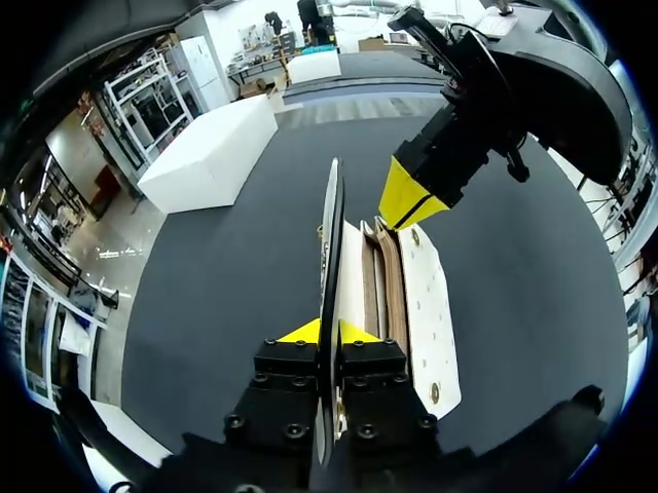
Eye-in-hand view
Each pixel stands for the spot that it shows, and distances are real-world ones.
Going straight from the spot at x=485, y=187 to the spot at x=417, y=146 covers 0.42 m.
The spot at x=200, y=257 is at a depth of 0.41 m.
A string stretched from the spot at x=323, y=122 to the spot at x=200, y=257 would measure 0.57 m.
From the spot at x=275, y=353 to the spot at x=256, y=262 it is 0.32 m.
